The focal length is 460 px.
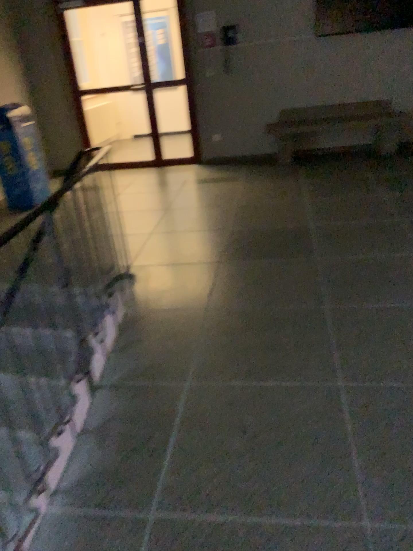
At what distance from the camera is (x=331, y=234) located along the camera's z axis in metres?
3.59

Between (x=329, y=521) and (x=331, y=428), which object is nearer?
(x=329, y=521)

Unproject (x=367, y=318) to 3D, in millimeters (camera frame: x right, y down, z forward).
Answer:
(874, 264, 2486)

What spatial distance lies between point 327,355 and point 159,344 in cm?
87

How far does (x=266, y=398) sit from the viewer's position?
78.5 inches

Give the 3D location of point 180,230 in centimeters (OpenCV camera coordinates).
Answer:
(-22, -34, 406)

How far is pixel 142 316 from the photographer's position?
2775mm

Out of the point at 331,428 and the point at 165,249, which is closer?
the point at 331,428

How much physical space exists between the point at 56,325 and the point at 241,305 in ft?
4.27

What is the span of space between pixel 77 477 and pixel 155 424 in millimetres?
362

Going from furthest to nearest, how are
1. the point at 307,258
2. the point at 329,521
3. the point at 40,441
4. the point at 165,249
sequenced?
the point at 165,249 → the point at 307,258 → the point at 40,441 → the point at 329,521

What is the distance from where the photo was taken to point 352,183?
481 cm

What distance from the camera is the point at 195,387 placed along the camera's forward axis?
211 centimetres

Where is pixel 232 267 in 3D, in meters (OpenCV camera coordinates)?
(0.19, -0.02, 3.25)

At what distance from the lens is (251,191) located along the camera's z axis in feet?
16.2

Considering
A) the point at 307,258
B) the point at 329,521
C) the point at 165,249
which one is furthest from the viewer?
the point at 165,249

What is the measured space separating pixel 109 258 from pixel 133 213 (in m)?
1.60

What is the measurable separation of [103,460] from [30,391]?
134 cm

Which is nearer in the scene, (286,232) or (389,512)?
(389,512)

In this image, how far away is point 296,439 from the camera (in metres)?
1.77

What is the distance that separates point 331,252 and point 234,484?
6.78 feet

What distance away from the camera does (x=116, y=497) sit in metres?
1.62

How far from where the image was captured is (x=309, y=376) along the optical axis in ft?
6.88
